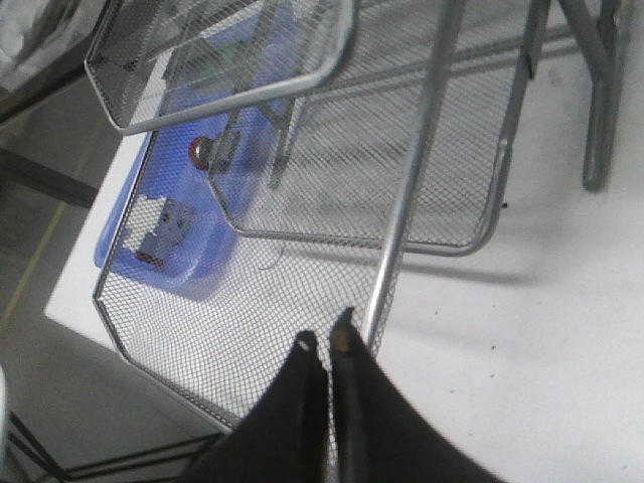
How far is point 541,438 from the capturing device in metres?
0.235

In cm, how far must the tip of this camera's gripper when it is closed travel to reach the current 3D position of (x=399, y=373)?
19.5

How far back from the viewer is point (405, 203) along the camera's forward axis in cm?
18.7

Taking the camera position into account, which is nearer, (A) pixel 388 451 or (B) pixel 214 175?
(A) pixel 388 451

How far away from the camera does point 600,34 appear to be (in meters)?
0.263

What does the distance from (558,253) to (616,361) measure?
60 mm

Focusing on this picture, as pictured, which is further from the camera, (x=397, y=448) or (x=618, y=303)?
(x=618, y=303)

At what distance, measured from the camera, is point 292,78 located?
0.197 meters

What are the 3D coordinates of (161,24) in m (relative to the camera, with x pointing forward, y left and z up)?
(0.353, 0.111, 0.145)

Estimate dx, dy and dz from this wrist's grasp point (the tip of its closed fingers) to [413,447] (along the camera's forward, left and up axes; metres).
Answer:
(-0.049, -0.010, 0.002)

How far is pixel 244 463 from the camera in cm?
6.5

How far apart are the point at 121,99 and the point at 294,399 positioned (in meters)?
0.313

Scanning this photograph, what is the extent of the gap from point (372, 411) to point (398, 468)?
1.5 centimetres

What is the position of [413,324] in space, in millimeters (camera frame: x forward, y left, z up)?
(305, -58, -58)

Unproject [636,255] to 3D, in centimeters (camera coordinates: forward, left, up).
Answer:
(23.7, -15.0, -1.2)

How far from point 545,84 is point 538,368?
0.172 m

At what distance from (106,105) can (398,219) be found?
247mm

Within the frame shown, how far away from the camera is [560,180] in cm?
27.6

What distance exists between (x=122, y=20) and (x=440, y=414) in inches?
13.08

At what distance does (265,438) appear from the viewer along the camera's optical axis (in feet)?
0.232

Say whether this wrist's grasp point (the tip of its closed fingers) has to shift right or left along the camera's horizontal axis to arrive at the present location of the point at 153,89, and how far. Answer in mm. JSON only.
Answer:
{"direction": "left", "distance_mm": 115}

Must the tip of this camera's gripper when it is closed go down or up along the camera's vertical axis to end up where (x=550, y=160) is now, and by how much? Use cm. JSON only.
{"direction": "up", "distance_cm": 7.2}

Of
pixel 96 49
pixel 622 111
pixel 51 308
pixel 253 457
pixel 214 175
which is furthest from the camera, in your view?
pixel 51 308

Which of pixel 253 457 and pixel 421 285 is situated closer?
pixel 253 457

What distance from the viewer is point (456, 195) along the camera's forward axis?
0.318 meters

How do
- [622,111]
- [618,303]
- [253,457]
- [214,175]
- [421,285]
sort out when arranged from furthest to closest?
[214,175]
[421,285]
[622,111]
[618,303]
[253,457]

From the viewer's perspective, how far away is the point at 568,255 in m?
0.258
